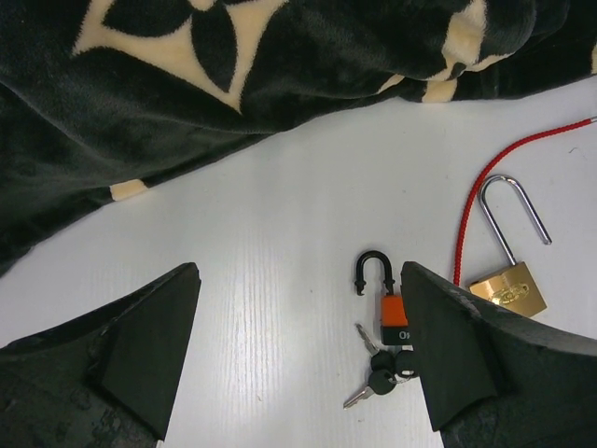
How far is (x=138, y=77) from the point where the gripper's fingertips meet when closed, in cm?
14.9

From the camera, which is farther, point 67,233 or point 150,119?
point 67,233

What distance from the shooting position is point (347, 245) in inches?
13.47

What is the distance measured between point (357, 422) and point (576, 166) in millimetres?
314

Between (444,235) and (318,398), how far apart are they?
0.618ft

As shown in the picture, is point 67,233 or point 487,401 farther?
point 67,233

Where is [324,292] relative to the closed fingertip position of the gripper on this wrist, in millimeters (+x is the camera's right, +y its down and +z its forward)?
(21, 45, 189)

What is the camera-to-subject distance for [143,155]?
0.272 m

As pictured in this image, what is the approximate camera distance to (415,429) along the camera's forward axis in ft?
1.053

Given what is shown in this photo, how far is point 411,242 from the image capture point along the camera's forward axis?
13.38 inches

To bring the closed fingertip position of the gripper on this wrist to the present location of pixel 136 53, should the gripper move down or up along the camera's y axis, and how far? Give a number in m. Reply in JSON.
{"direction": "up", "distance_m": 0.115}

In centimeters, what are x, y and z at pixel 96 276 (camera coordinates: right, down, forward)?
(-20.1, 5.2, 34.9)

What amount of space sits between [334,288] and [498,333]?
0.862 feet

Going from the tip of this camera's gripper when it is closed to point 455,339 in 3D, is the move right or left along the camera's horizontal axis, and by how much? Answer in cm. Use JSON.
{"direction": "right", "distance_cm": 4.3}

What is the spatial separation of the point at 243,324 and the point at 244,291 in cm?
3.0

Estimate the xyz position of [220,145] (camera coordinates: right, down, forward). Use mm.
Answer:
(-75, -70, 327)

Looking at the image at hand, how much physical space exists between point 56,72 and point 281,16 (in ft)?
0.412

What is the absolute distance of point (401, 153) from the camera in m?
0.350

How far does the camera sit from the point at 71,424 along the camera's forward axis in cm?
6.8

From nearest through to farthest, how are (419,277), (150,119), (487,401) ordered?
(487,401), (419,277), (150,119)

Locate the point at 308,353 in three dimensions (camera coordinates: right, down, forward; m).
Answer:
(0.004, 0.119, 0.333)

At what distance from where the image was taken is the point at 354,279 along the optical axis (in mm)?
337

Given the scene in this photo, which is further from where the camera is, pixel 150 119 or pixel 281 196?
pixel 281 196

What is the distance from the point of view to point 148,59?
0.207 metres

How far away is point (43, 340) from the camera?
7.7cm

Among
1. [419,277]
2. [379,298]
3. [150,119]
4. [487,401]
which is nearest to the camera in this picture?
[487,401]

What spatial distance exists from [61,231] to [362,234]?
0.967ft
